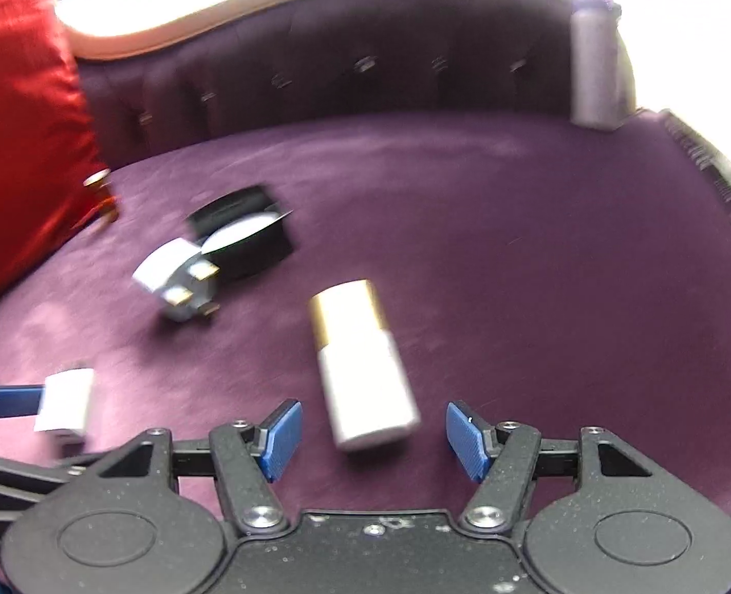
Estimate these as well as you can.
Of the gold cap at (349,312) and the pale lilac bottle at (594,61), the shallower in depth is the gold cap.
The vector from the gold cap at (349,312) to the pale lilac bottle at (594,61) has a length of 42 centimetres.
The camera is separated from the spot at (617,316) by 19 centimetres.
